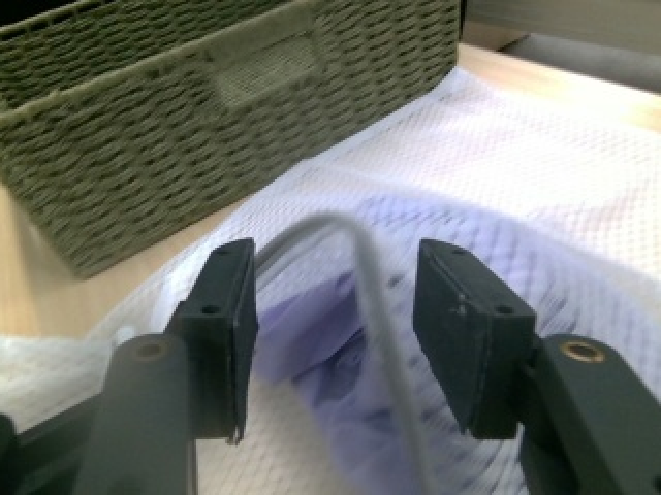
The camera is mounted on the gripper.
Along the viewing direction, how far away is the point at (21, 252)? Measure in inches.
13.5 inches
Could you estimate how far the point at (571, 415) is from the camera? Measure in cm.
5.9 centimetres
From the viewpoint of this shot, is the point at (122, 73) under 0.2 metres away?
nope
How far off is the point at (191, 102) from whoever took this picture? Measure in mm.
296 millimetres
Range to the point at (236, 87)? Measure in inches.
12.7 inches
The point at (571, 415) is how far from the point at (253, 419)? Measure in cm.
18.3 centimetres
